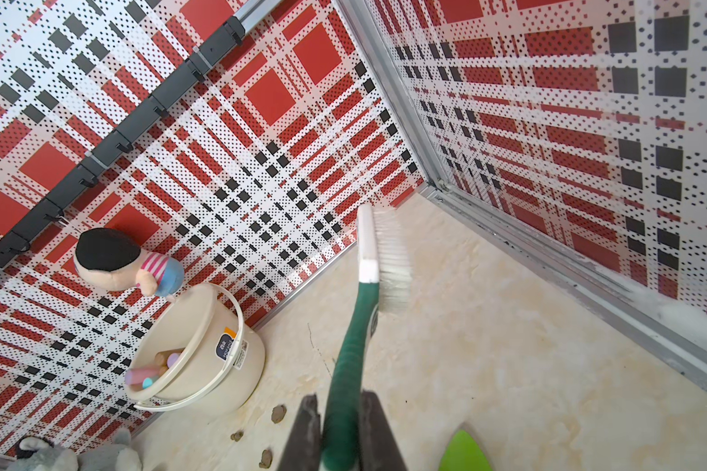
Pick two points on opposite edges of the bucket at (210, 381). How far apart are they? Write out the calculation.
Actual size ~ 24.8 cm
Opposite edges: (152, 325), (245, 400)
Apparent size = sqrt((245 - 152)**2 + (400 - 325)**2) = 119 px
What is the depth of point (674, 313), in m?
0.345
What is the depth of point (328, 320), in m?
0.617
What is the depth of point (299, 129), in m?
0.628
